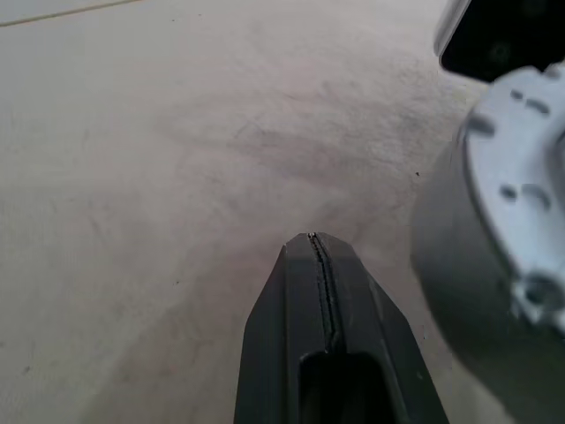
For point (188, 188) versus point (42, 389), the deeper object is point (188, 188).
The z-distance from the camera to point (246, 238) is 0.145 m.
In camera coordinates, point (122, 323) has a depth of 0.113 m.
